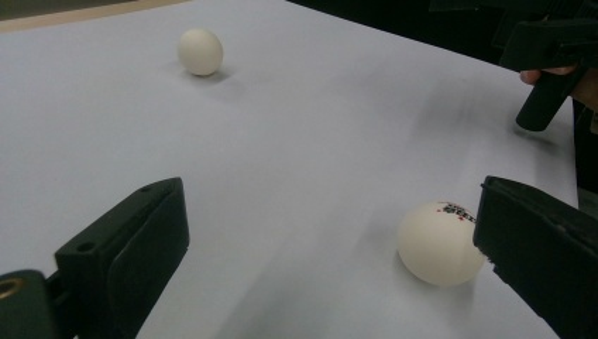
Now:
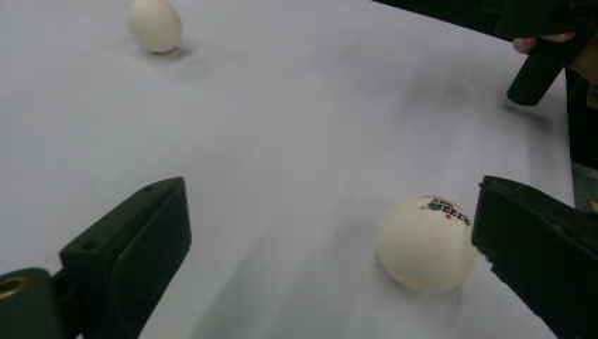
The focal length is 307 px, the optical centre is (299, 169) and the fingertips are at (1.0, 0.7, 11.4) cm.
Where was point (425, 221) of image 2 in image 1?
[440, 221]
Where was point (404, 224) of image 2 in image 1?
[423, 225]
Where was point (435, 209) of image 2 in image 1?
[449, 212]
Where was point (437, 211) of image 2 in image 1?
[452, 213]
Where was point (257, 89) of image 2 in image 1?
[287, 109]
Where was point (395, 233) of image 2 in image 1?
[415, 233]
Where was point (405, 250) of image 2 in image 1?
[423, 247]
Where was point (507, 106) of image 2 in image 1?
[516, 131]
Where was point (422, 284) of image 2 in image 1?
[439, 279]
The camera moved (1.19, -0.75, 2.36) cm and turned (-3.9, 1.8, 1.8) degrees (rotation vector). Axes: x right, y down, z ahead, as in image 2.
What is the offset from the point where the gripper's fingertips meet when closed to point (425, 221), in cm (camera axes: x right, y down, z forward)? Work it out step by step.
In image 1: (440, 221)
Lens distortion: small
With the camera's turn undone = (440, 221) rotated by (3.9, -1.8, -1.8) degrees = (429, 195)
Parallax in y = 195 − 221 = -26 px
Pixels from centre = 195 − 169 = 26 px
Depth = (focal length × move down − pixels from centre × move ahead) ÷ parallax = (307 × (-0.75) − 26 × 2.36) ÷ (-26) = (-230.25 − 61.36) ÷ (-26) = -291.61 ÷ (-26) = 11.2 cm
Right of the camera = (x − centre x) × depth ÷ focal length = (425 − 299) × 11.2 ÷ 307 = 4.6 cm
Down from the camera = (y − centre y) × depth ÷ focal length = (221 − 169) × 11.2 ÷ 307 = 1.9 cm
From the fingertips = (right, down, depth) − fingertips = (4.6, 1.9, 11.2) − (1.0, 0.7, 11.4) = (3.6, 1.2, -0.2) cm
Would closing now pinch that exact spot? maybe
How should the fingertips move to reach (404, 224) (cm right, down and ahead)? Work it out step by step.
In image 1: (423, 225)
Lens distortion: small
With the camera's turn undone = (423, 225) rotated by (3.9, -1.8, -1.8) degrees = (412, 199)
Parallax in y = 199 − 224 = -25 px
Pixels from centre = 199 − 169 = 30 px
Depth = (focal length × move down − pixels from centre × move ahead) ÷ parallax = (307 × (-0.75) − 30 × 2.36) ÷ (-25) = (-230.25 − 70.8) ÷ (-25) = -301.05 ÷ (-25) = 12.0 cm
Right of the camera = (x − centre x) × depth ÷ focal length = (404 − 299) × 12.0 ÷ 307 = 4.1 cm
Down from the camera = (y − centre y) × depth ÷ focal length = (224 − 169) × 12.0 ÷ 307 = 2.1 cm
From the fingertips = (right, down, depth) − fingertips = (4.1, 2.1, 12.0) − (1.0, 0.7, 11.4) = (3.1, 1.4, 0.6) cm
Would closing now pinch that exact spot? maybe
